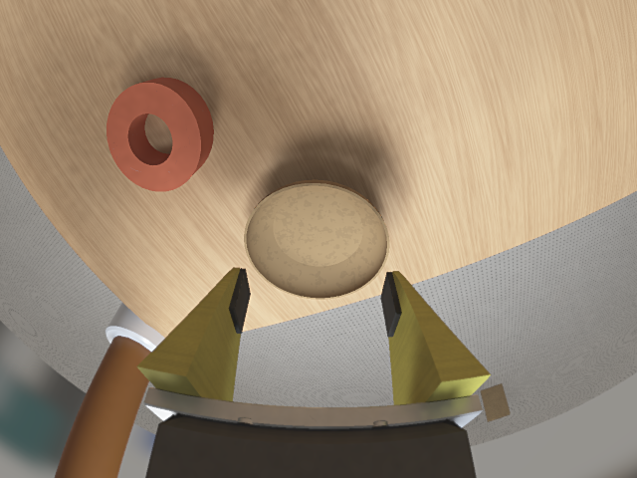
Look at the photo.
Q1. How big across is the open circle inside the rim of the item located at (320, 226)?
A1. 85 millimeters

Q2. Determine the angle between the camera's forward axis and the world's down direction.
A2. 37°

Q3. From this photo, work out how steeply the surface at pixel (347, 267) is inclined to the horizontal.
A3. 37°

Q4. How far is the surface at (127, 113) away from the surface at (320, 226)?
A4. 139 millimeters

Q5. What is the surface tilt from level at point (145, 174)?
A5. 0°

